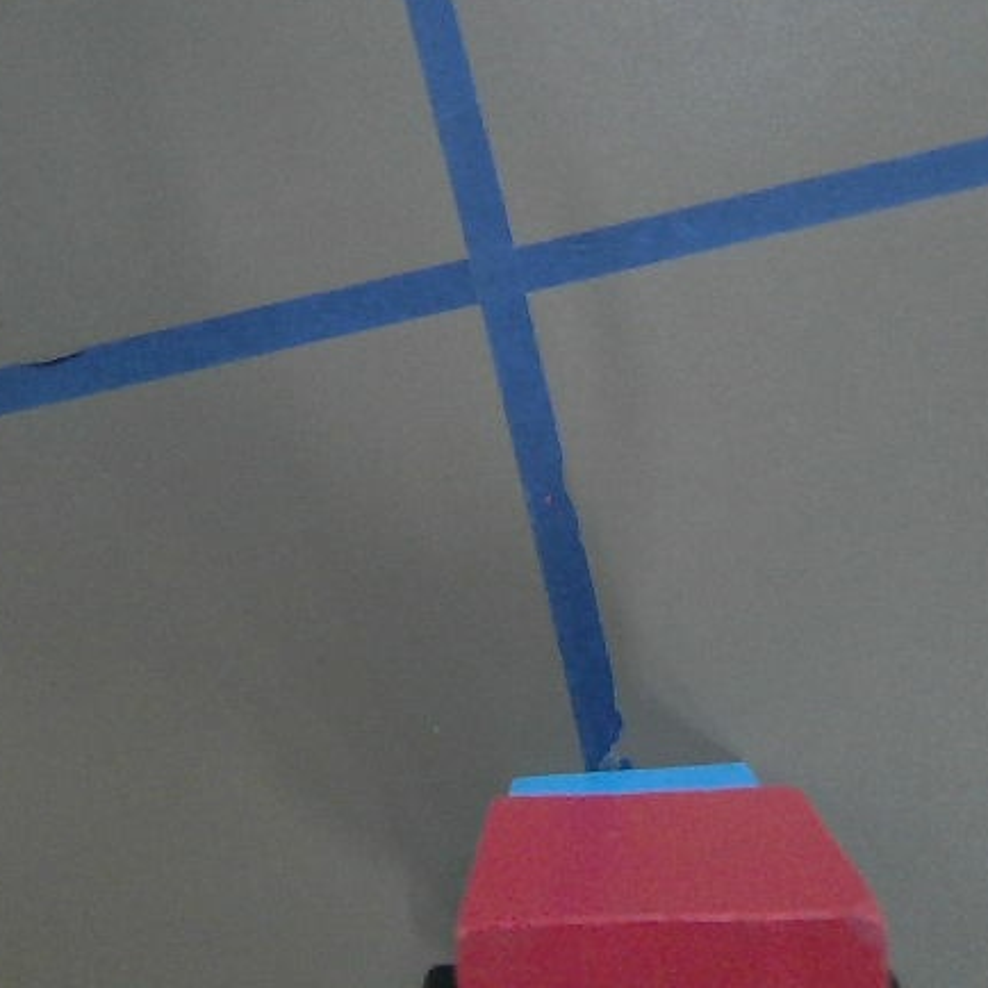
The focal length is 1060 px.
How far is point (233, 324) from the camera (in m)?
0.22
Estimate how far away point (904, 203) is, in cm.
22.3
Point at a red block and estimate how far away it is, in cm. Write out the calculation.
Pixel: (684, 886)
Endpoints: (470, 887), (868, 887)
Apparent size = 868 − 470 = 398 px
True size ≈ 5.2 cm
Depth = focal length × true size / apparent size = 1060 × 5.2 / 398 = 13.8 cm
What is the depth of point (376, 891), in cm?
22.2
